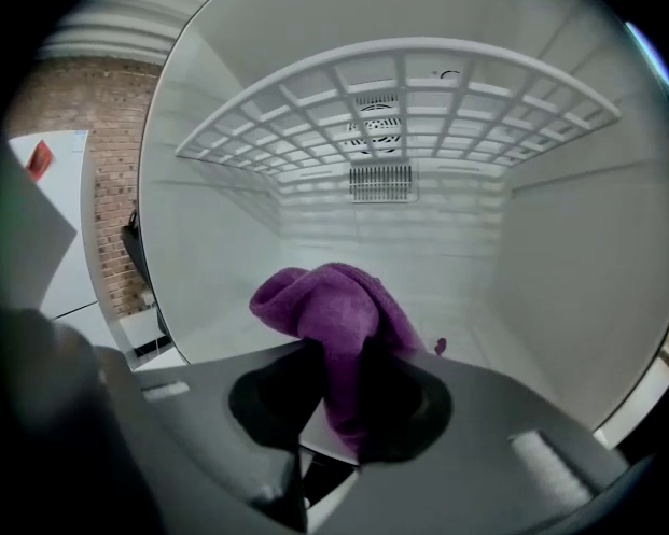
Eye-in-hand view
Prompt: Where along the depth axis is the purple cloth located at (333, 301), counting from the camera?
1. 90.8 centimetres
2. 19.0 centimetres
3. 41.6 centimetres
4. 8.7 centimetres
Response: 4

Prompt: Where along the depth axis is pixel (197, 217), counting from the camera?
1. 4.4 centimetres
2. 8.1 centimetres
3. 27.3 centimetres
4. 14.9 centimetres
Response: 4

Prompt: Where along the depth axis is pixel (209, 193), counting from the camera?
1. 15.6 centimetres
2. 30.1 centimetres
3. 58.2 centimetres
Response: 1

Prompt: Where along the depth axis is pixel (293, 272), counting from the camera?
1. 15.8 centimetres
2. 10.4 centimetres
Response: 2

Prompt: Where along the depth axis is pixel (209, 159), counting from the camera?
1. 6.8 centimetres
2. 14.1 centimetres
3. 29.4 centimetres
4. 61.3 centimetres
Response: 2

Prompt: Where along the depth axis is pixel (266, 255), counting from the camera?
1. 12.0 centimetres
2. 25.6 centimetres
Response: 2

